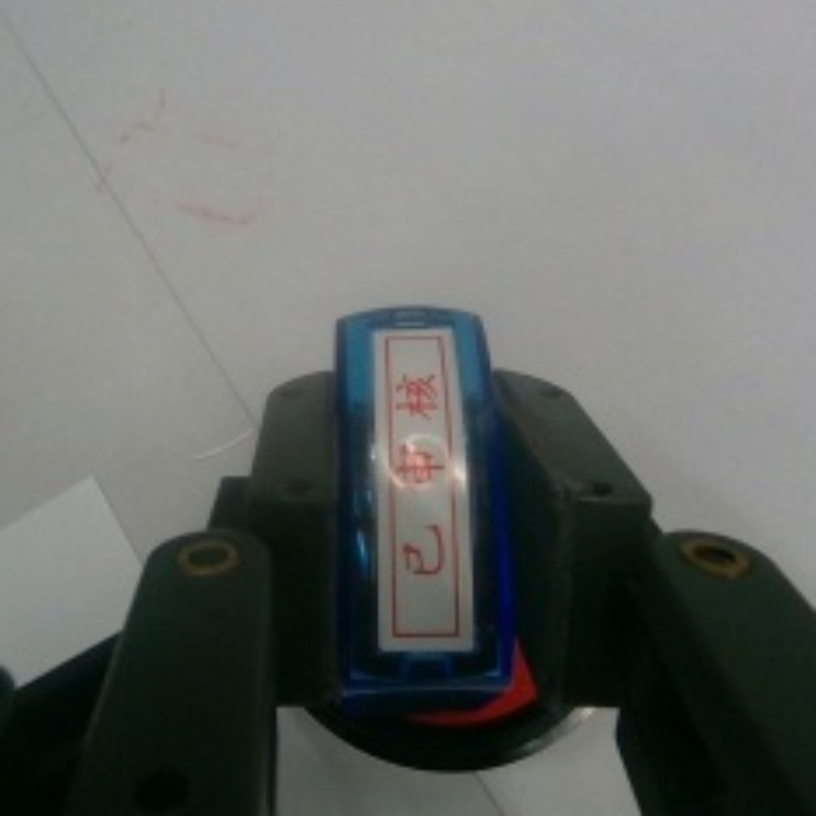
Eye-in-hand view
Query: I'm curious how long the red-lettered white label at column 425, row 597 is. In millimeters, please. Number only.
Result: 39
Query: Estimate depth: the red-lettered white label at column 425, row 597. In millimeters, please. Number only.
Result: 87
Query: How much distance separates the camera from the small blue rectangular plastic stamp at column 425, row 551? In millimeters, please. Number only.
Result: 88
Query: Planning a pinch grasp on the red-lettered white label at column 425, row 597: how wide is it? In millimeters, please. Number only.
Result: 10
